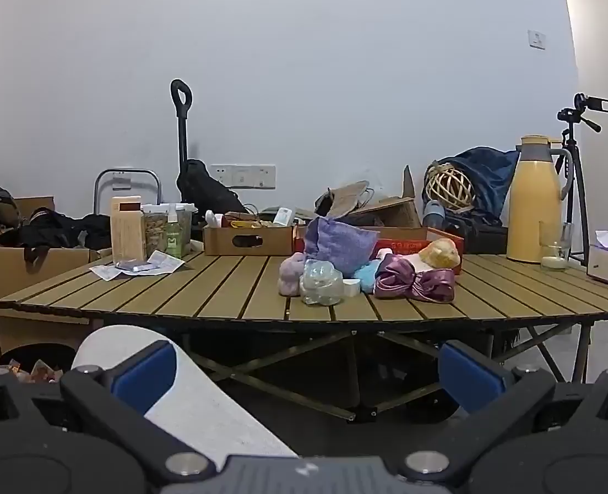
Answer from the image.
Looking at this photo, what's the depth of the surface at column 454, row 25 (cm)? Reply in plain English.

The estimated depth of the surface at column 454, row 25 from the camera is 146.2 cm.

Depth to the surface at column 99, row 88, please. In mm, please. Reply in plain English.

The surface at column 99, row 88 has a depth from the camera of 1471 mm.

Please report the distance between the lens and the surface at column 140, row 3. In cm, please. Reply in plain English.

The distance between the lens and the surface at column 140, row 3 is 142.3 cm.

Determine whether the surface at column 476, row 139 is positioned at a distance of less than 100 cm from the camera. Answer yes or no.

no

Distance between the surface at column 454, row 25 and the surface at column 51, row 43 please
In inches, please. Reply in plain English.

Straight-line distance, the surface at column 454, row 25 to the surface at column 51, row 43: 69.4 in.

